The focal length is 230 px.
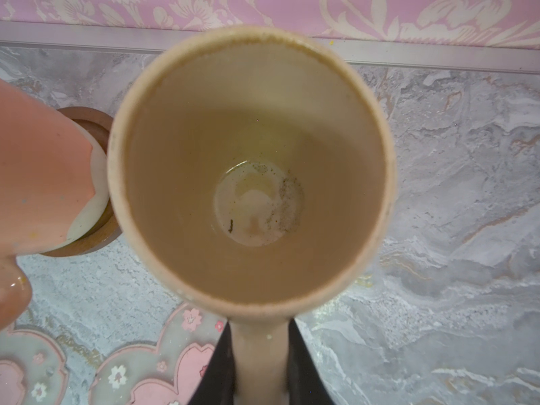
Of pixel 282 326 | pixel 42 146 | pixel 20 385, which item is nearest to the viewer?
pixel 282 326

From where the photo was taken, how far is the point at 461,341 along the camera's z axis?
17.0 cm

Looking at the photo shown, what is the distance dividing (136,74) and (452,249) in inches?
11.23

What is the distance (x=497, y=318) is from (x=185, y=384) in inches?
8.98

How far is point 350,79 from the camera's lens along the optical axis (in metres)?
0.066

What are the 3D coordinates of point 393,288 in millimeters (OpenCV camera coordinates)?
(90, 59, 173)

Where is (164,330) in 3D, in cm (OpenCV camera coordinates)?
(-7.9, 8.9, 16.7)

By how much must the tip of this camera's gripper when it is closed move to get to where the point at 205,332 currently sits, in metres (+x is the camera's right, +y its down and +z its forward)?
(-0.043, 0.041, 0.072)

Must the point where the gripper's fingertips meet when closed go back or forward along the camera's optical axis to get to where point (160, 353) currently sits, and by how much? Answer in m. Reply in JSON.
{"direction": "forward", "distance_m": 0.070}

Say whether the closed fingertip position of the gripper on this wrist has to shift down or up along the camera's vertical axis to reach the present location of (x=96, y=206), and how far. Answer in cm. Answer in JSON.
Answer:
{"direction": "up", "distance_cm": 4.6}

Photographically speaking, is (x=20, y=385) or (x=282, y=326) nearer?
(x=282, y=326)

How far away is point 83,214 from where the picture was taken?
0.450 ft

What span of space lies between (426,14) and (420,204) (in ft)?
0.473

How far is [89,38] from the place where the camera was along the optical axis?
0.209m

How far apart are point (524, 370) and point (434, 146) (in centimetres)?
15.9

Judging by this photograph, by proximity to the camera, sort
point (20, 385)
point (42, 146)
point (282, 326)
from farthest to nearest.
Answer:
point (20, 385) > point (42, 146) > point (282, 326)

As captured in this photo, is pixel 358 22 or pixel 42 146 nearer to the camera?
pixel 42 146

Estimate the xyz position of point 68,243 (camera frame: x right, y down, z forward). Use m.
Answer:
(-0.134, 0.025, 0.146)

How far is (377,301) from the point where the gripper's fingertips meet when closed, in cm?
11.5

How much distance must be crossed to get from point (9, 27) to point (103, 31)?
0.304 ft

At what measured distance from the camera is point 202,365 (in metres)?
0.165

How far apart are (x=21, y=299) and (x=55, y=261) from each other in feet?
0.213

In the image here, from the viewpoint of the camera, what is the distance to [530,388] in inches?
6.60

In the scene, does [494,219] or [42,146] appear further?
[494,219]

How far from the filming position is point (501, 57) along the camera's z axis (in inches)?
8.16

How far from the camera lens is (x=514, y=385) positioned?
0.550ft

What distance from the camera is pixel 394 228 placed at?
17.8cm
